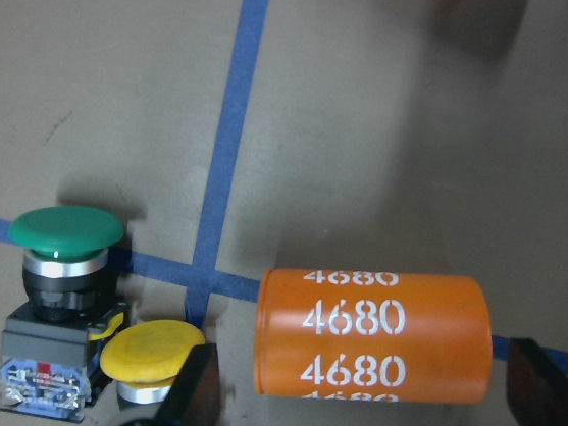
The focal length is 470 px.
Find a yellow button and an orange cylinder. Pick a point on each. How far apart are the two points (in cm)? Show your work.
Yellow button: pixel (150, 352), depth: about 17.8 cm
Orange cylinder: pixel (343, 334), depth: about 15.9 cm
Difference across the image: about 7.3 cm
Depth difference = 17.8 - 15.9 = 1.9 cm
Distance = sqrt(difference across the image^2 + depth difference^2) = sqrt(7.3^2 + 1.9^2) = 7.5 cm
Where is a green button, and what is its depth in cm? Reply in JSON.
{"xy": [61, 232], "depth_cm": 16.9}
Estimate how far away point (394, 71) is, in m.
0.190
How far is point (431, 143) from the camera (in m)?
0.194
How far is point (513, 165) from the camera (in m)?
0.195
